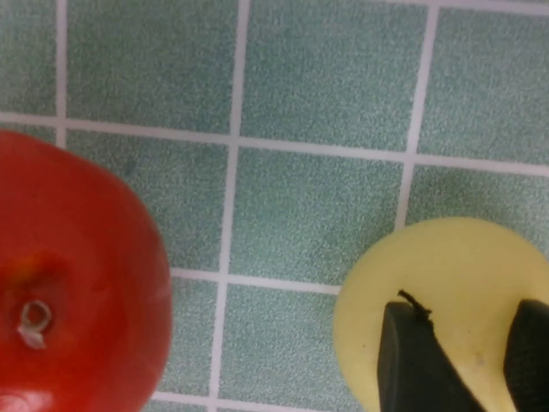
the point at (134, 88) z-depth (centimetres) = 14.0
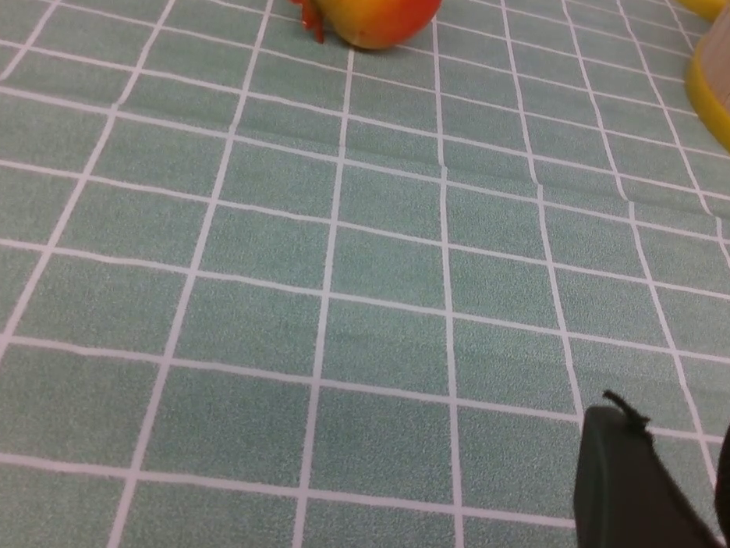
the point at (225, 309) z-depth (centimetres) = 24.4
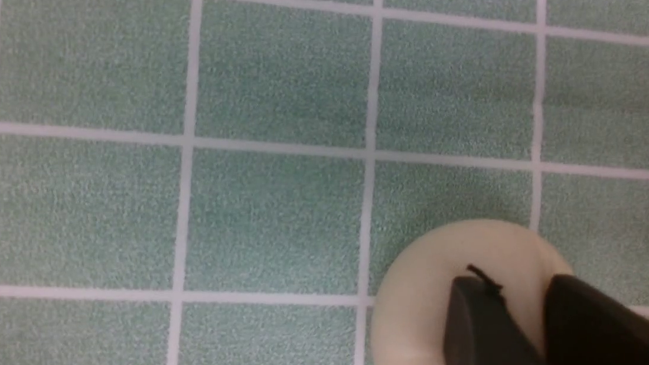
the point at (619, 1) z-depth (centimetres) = 16.2
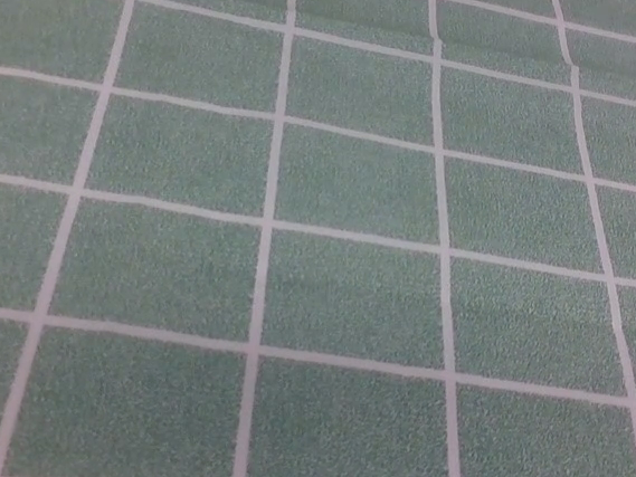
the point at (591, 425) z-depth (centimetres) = 23.8
